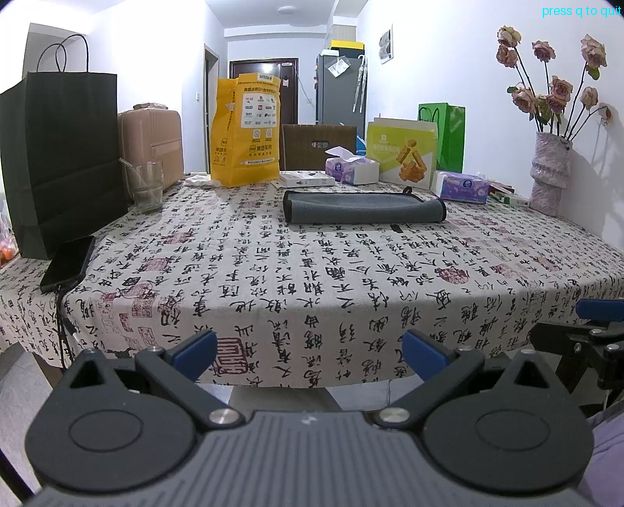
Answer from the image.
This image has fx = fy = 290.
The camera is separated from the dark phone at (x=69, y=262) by 31.3 centimetres.
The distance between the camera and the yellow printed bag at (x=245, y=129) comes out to 66.4 centimetres.
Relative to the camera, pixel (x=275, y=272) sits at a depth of 32.4 centimetres.
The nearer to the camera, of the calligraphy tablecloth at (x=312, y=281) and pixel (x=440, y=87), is the calligraphy tablecloth at (x=312, y=281).
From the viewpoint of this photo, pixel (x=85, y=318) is 25.2 centimetres away.
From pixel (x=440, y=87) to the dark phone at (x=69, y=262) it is 182.3 centimetres.
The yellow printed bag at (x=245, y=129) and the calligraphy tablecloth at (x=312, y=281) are 52.6 centimetres apart.
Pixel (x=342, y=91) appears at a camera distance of 291.5 centimetres.
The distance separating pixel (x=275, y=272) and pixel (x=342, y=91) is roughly 325.9 centimetres.
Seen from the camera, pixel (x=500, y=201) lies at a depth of 69.6 centimetres.
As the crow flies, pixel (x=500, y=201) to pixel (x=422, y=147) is 27.5 centimetres.
